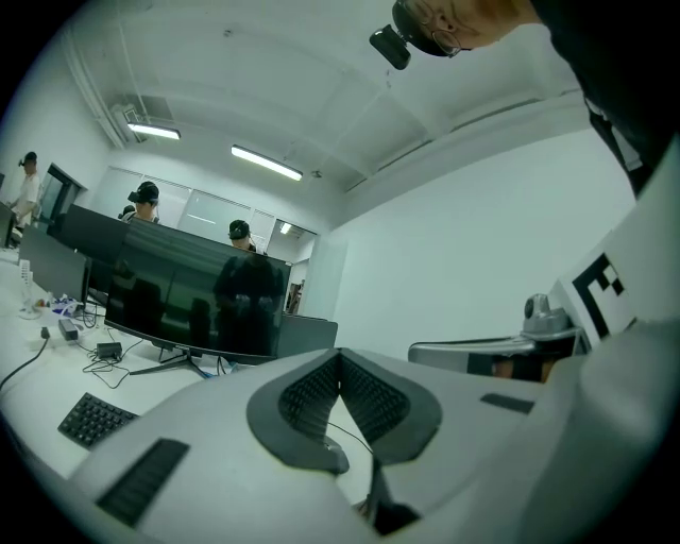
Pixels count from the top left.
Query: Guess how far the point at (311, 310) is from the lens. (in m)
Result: Approximately 3.025 m
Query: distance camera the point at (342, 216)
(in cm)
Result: Approximately 340.2 cm
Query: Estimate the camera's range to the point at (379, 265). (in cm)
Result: Approximately 183.8 cm
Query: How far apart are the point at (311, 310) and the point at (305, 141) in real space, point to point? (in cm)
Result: Approximately 310.8 cm
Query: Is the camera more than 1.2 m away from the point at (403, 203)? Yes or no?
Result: Yes
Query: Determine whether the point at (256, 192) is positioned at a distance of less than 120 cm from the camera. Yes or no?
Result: No
